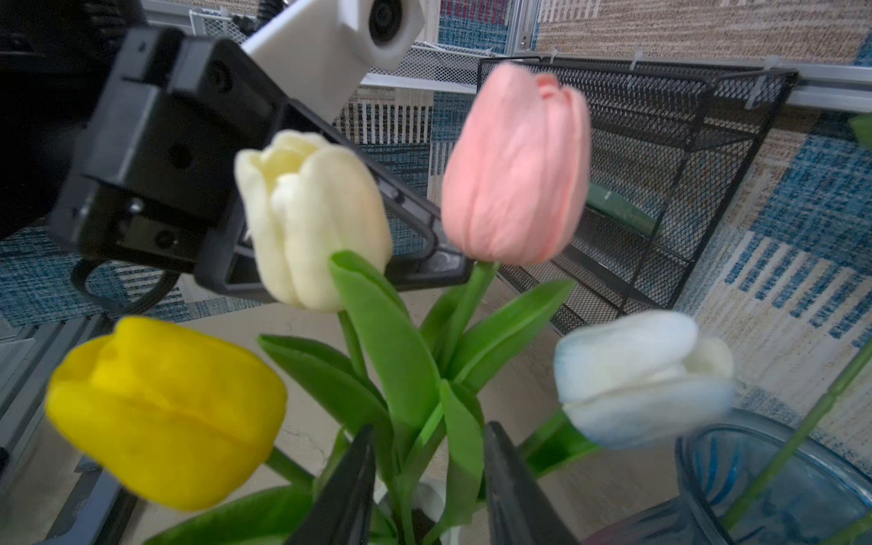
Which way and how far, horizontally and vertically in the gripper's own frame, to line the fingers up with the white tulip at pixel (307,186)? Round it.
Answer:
Left 3 cm / up 7 cm.
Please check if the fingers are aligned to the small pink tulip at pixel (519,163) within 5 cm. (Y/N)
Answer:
N.
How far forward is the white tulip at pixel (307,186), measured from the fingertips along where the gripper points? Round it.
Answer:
Approximately 1 cm.
